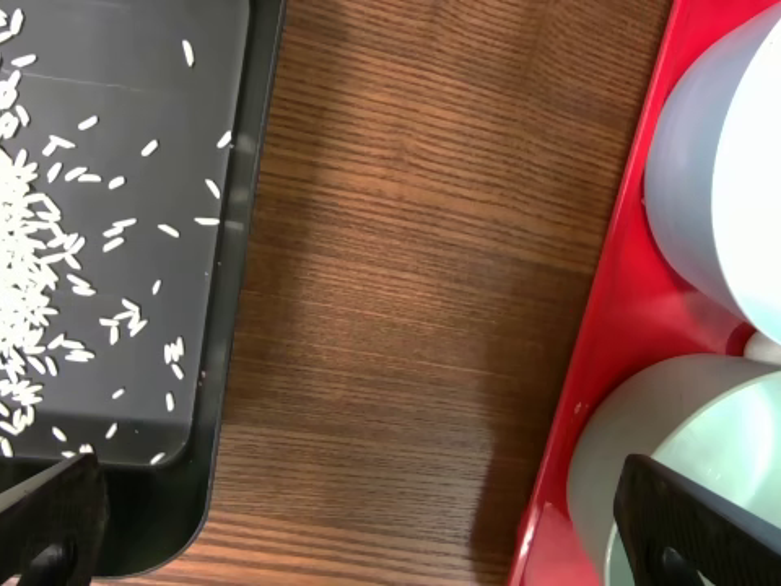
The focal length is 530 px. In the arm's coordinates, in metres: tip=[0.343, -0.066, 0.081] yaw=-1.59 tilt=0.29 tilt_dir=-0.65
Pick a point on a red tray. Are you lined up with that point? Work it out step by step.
Red tray: pixel (651, 323)
Going straight down, the gripper lands at: (316, 333)
Offset right in the image ≈ 0.131 m
Offset up in the image ≈ -0.001 m
Image right, in the arm's axes = (cos(yaw), sin(yaw)) = (cos(-1.59), sin(-1.59)) = (-0.019, -1.000)
Image up, in the arm's axes = (-sin(yaw), cos(yaw)) = (1.000, -0.019)
Move = offset right × image right + offset up × image up = 0.131 × (-0.019, -1.000) + (-0.001) × (1.000, -0.019) = (-0.003, -0.131) m
Goal = tip + move = (0.343, -0.066) + (-0.003, -0.131) = (0.340, -0.197) m
Distance to move = √((-0.003)² + (-0.131)²) = 0.131 m
Lined up (within 0.02 m)? 0.131 ≥ 0.02, so no
